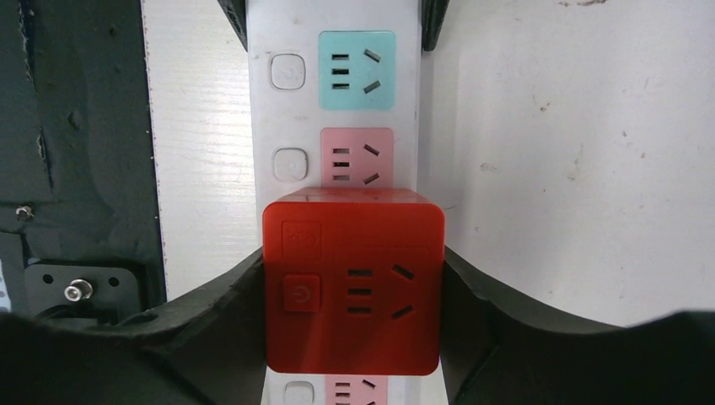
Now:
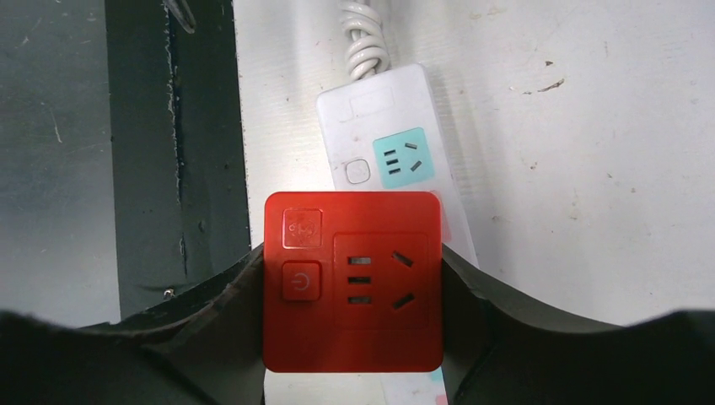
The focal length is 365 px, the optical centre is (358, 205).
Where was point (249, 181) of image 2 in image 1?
[151, 63]
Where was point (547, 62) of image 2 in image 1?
out of view
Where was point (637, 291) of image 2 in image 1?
[611, 265]
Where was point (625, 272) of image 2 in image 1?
[605, 245]
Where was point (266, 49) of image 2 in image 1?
out of view
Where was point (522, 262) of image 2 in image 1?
[502, 222]
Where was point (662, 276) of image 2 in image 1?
[639, 252]
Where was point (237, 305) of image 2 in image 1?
on the gripper
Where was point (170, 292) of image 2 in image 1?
[27, 211]
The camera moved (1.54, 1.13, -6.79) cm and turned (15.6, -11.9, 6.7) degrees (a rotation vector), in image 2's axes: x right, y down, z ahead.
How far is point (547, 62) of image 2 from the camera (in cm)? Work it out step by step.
In image 1: out of view, so can't triangulate
Depth by eye ~ 24.5 cm
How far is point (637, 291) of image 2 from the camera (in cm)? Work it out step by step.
In image 1: (611, 265)
Lens distortion: small
Corrected for the turn = (611, 265) rotated by (-15.6, 11.9, -6.7) degrees = (790, 354)
Parallax in x = 790 - 637 = 153 px
Pixels from centre = 790 - 358 = 432 px
Depth = (focal length * move right - pixels from centre * move ahead) / parallax = (365 * 1.54 - 432 * (-6.79)) / 153 = (562.1 - (-2933.28)) / 153 = 3495.38 / 153 = 22.8 cm
